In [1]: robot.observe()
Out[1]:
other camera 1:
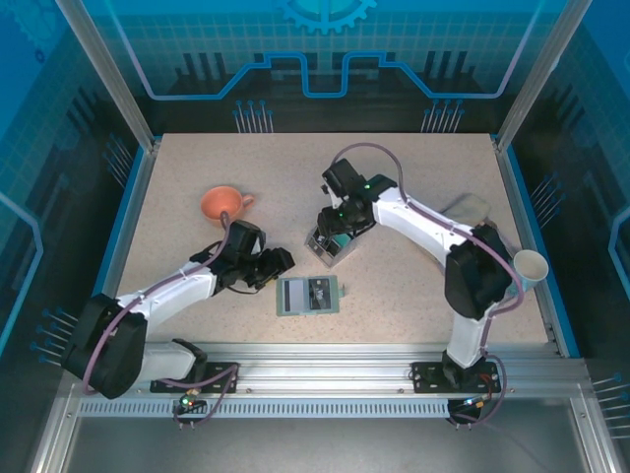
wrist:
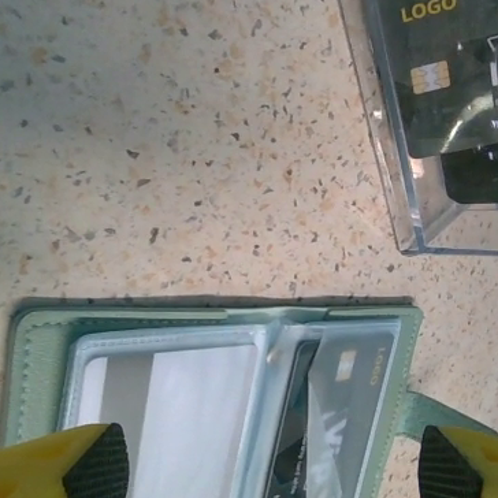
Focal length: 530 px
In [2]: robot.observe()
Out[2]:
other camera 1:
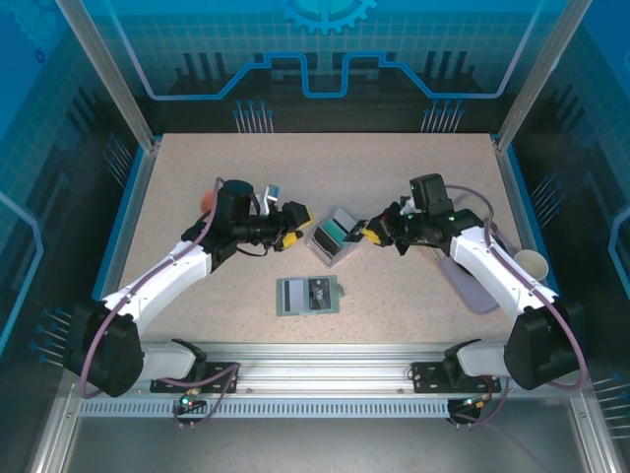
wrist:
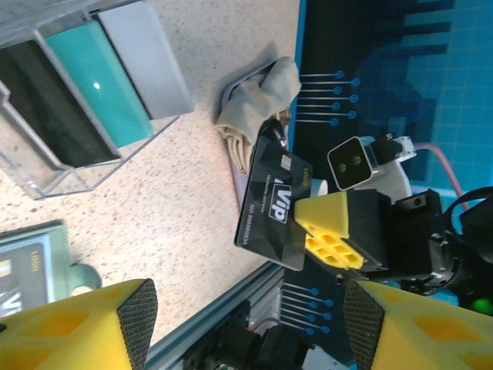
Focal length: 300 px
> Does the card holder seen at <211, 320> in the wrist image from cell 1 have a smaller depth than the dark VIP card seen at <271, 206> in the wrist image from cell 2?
yes
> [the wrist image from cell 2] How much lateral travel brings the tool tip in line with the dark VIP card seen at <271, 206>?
1.4 cm right
